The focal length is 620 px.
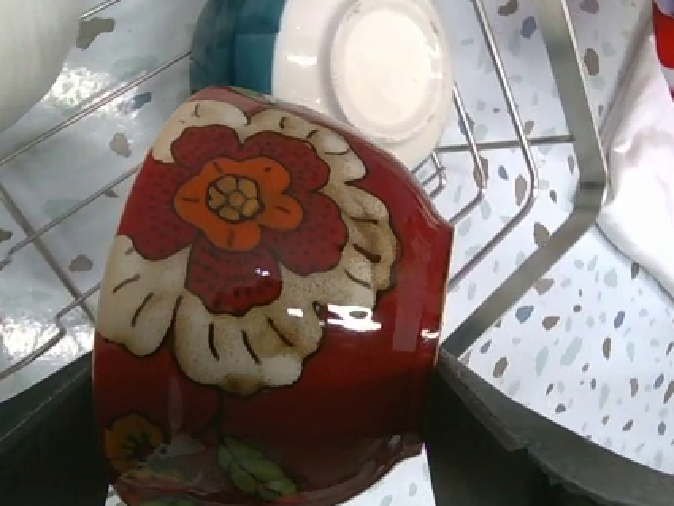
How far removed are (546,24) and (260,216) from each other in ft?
0.64

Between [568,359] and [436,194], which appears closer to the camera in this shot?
[436,194]

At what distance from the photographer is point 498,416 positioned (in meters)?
0.10

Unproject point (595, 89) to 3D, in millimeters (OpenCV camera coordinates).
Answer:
(185, -117, 452)

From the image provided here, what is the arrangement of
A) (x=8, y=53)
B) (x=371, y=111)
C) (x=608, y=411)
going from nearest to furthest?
(x=8, y=53) → (x=371, y=111) → (x=608, y=411)

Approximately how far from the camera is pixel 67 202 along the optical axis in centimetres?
26.0

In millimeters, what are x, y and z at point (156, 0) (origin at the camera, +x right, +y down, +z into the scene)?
(-80, -112, 269)

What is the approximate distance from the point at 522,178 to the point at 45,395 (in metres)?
0.37

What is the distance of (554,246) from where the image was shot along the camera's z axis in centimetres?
27.8

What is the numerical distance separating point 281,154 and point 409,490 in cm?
33.7

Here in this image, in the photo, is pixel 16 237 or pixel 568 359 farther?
pixel 568 359

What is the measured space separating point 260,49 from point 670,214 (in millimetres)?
384

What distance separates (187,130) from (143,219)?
2.2 cm

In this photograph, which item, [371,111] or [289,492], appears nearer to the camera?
[289,492]

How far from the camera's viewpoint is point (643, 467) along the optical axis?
3.09 inches

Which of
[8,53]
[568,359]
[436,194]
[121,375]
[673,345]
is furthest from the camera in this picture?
[673,345]

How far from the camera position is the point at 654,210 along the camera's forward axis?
0.46m

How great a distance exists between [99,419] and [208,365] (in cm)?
2.7

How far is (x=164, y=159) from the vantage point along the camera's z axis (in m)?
0.12

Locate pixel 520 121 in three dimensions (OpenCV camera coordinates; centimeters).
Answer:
(11.9, -8.5, 40.7)

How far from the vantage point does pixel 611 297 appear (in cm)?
50.4

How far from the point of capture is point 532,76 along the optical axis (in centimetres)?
41.3

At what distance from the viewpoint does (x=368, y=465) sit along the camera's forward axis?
0.425ft
